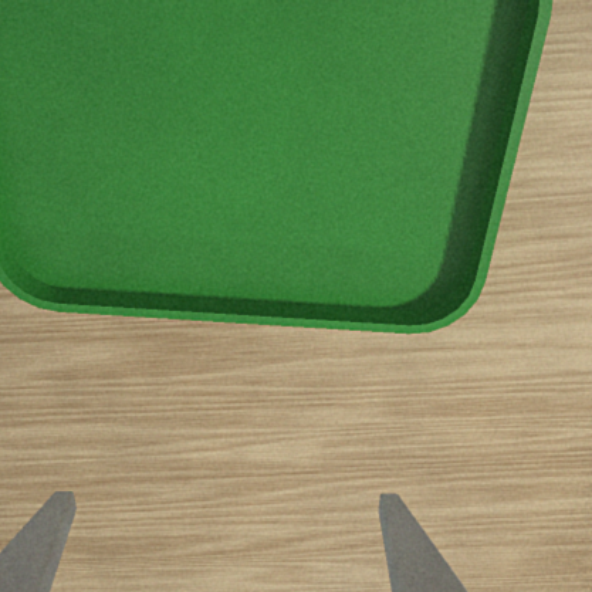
**Question:** Could you estimate how far the tray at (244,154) is from the camera (inches)? Leave out the unit.
**Answer:** 13.2

**Question:** What is the remaining forward travel for the fingers to reach the spot at (357,131) (inches)? Leave out the unit.
**Answer:** 8.5

**Question:** Out of the spot at (23,90) and the spot at (189,520), which is closer to the end effector?
**Answer:** spot at (23,90)

**Question:** Relative to my fingertips, how far to the side is the spot at (357,131) (inches)? Leave out the unit. Positive means right.
**Answer:** 2.0

